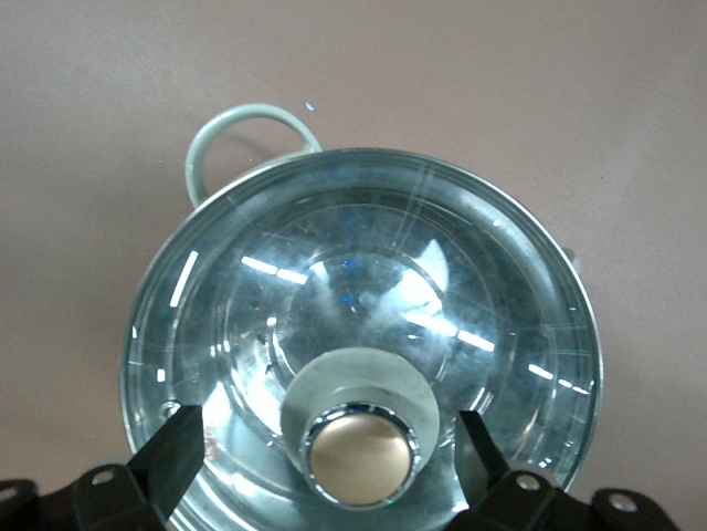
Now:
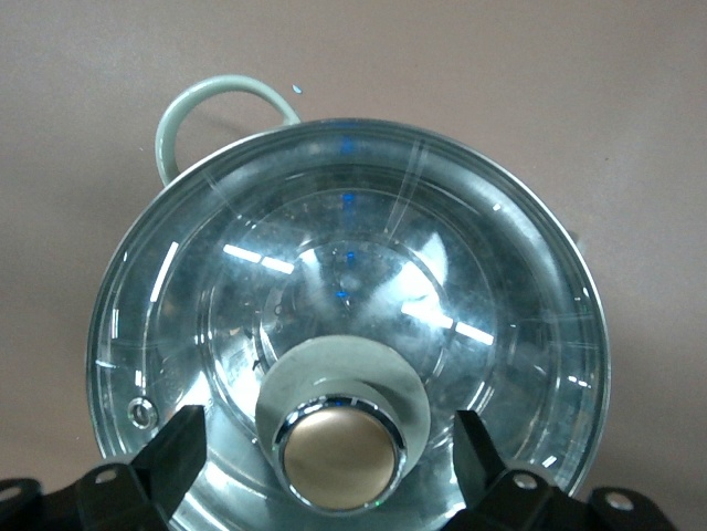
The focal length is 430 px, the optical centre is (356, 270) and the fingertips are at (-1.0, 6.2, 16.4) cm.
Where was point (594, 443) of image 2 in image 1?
[587, 446]
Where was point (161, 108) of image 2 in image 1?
[180, 124]
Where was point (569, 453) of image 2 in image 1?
[563, 455]
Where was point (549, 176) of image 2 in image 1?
[547, 193]
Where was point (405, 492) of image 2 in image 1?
[415, 490]
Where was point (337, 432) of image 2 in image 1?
[358, 436]
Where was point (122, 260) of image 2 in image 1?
[155, 274]
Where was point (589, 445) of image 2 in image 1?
[582, 448]
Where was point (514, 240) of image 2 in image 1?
[516, 260]
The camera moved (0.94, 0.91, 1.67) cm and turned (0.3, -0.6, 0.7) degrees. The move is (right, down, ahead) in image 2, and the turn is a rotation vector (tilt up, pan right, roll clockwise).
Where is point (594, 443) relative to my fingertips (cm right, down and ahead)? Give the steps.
In image 1: (587, 446)
Lens distortion: small
With the camera's turn undone = (587, 446) rotated by (-0.3, 0.6, -0.7) degrees = (596, 447)
Parallax in y = 447 - 443 = 4 px, too small to triangulate
Estimated depth ≈ 19.3 cm
Right of the camera = (x - centre x) * depth / focal length = (594 - 356) * 19.3 / 430 = 10.7 cm
Down from the camera = (y - centre y) * depth / focal length = (443 - 270) * 19.3 / 430 = 7.8 cm
Offset = (right, down, depth) - fingertips = (10.7, 7.8, 19.3) - (-1.0, 6.2, 16.4) = (11.7, 1.6, 2.9) cm
Between the fingers? no
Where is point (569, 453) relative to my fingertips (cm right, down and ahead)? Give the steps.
In image 1: (563, 455)
Lens distortion: small
With the camera's turn undone = (563, 455) rotated by (-0.3, 0.6, -0.7) degrees = (571, 456)
Parallax in y = 456 - 453 = 3 px, too small to triangulate
Estimated depth ≈ 19.8 cm
Right of the camera = (x - centre x) * depth / focal length = (569 - 356) * 19.8 / 430 = 9.8 cm
Down from the camera = (y - centre y) * depth / focal length = (453 - 270) * 19.8 / 430 = 8.4 cm
Offset = (right, down, depth) - fingertips = (9.8, 8.4, 19.8) - (-1.0, 6.2, 16.4) = (10.8, 2.2, 3.4) cm
Between the fingers? no
